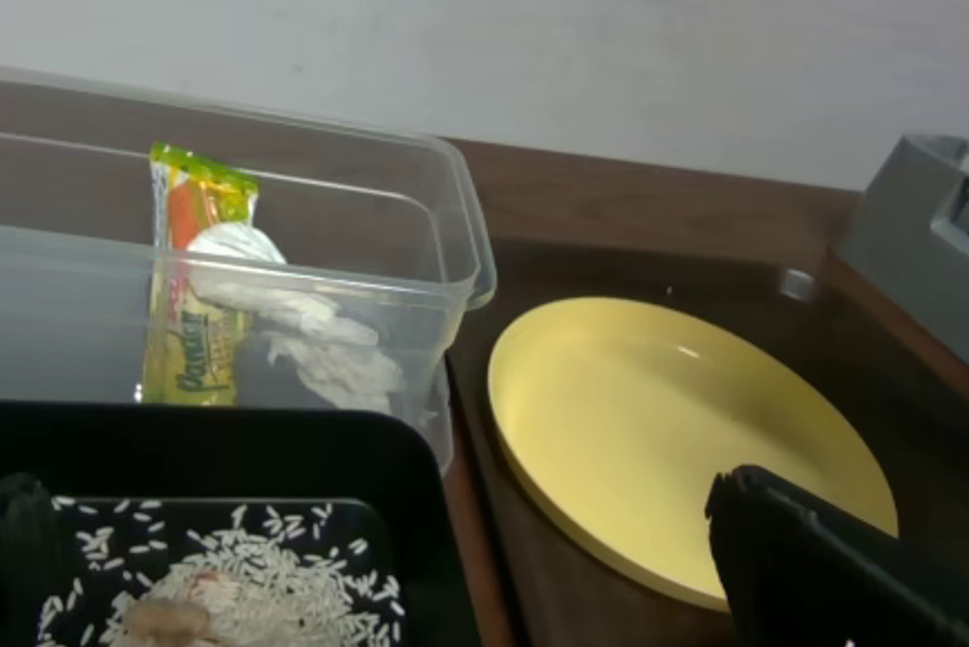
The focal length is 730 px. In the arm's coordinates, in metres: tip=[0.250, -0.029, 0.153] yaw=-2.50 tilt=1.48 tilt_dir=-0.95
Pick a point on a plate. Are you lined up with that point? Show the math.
Plate: pixel (645, 404)
Spot straight below the gripper: below the picture
Offset right in the picture ≈ 0.169 m
Offset up in the picture ≈ 0.210 m
Picture right, in the arm's axes = (cos(yaw), sin(yaw)) = (cos(-2.50), sin(-2.50)) = (-0.801, -0.598)
Picture up, in the arm's axes = (-sin(yaw), cos(yaw)) = (0.598, -0.801)
Move = offset right × picture right + offset up × picture up = 0.169 × (-0.801, -0.598) + 0.210 × (0.598, -0.801) = (-0.010, -0.269) m
New position = tip + move = (0.250, -0.029) + (-0.010, -0.269) = (0.240, -0.298) m
Distance to move = √((-0.010)² + (-0.269)²) = 0.269 m
Lined up (within 0.02 m)? 0.269 ≥ 0.02, so no
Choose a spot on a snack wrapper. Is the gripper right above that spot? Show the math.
Snack wrapper: pixel (207, 193)
Spot straight below the gripper: below the picture
Offset right in the picture ≈ -0.064 m
Offset up in the picture ≈ 0.242 m
Picture right, in the arm's axes = (cos(yaw), sin(yaw)) = (cos(-2.50), sin(-2.50)) = (-0.801, -0.598)
Picture up, in the arm's axes = (-sin(yaw), cos(yaw)) = (0.598, -0.801)
Move = offset right × picture right + offset up × picture up = -0.064 × (-0.801, -0.598) + 0.242 × (0.598, -0.801) = (0.196, -0.156) m
New position = tip + move = (0.250, -0.029) + (0.196, -0.156) = (0.446, -0.185) m
Distance to move = √(0.196² + (-0.156)²) = 0.251 m
Lined up (within 0.02 m)? 0.251 ≥ 0.02, so no
